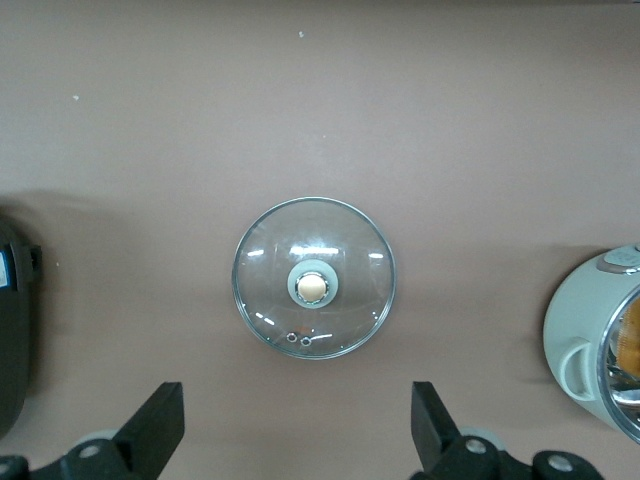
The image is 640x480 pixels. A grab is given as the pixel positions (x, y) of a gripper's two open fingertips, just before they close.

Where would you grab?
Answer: [[313, 316], [315, 256]]

